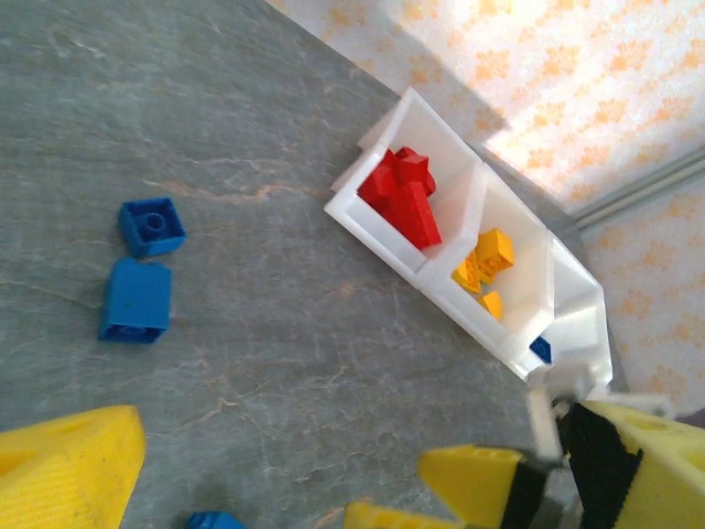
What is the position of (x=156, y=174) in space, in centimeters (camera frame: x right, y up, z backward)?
(-14.2, 6.8, -32.2)

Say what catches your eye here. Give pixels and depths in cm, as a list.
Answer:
- tray (371, 235): 39.2 cm

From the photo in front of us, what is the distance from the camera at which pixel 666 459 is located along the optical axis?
0.208ft

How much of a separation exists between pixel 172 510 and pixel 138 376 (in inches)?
3.07

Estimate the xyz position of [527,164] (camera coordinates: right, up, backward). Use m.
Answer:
(0.323, 0.181, -0.774)

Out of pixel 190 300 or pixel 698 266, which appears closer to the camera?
pixel 190 300

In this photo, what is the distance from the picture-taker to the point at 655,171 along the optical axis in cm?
77.6

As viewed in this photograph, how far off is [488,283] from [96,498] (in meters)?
0.497

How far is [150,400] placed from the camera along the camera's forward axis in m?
0.257

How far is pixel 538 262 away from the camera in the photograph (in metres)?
0.492

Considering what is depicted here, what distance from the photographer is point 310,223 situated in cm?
39.9

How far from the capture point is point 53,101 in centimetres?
29.6

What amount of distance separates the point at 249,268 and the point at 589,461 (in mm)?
284

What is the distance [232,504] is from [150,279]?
0.473ft

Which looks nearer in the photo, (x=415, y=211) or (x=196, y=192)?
(x=196, y=192)

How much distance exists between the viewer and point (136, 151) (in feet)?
1.050

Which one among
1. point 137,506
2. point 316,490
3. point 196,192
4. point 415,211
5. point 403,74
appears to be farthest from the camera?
point 403,74

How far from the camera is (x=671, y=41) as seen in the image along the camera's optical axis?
1.902 ft
